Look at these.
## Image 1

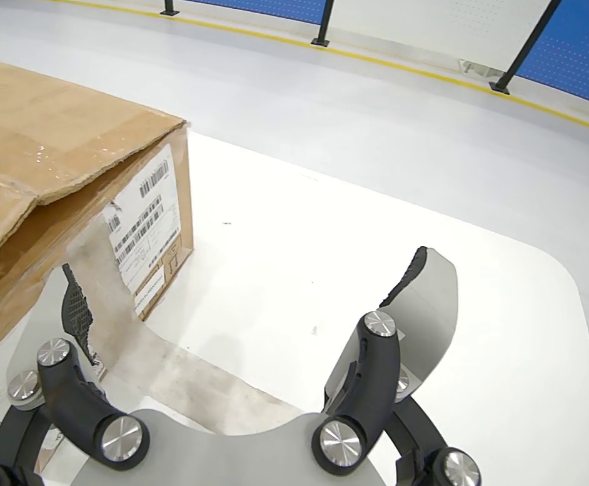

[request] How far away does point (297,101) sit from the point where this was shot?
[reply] 187.2 centimeters.
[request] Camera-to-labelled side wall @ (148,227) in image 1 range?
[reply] 20.3 centimeters.
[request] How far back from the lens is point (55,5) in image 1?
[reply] 233.2 centimeters.
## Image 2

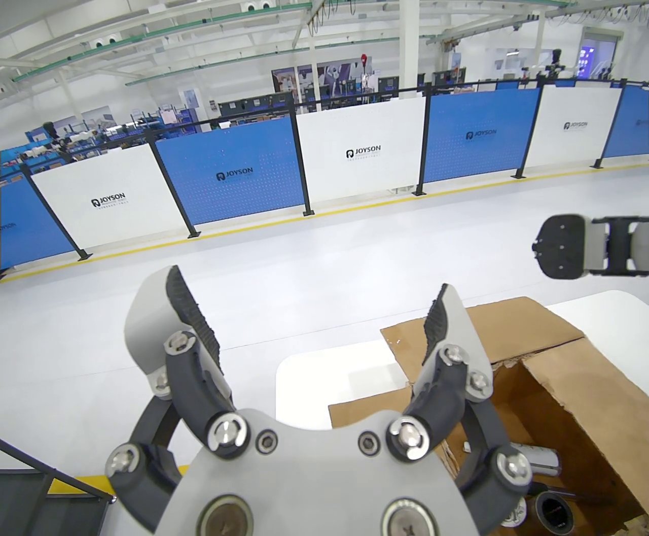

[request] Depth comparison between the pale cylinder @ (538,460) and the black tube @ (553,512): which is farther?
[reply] The pale cylinder.
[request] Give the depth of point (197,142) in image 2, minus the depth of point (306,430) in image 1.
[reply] 232.7 centimeters.
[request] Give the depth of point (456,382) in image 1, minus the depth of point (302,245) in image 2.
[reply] -209.1 centimeters.
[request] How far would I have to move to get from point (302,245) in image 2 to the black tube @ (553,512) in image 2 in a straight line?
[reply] 224.9 centimeters.
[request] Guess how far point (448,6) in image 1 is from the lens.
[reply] 214.0 centimeters.
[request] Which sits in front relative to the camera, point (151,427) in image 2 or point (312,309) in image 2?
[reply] Point (151,427) in image 2.
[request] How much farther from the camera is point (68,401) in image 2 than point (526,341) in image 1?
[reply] 94.2 centimeters.
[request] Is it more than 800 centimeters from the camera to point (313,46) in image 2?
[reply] No.
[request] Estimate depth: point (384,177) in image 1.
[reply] 156.8 centimeters.
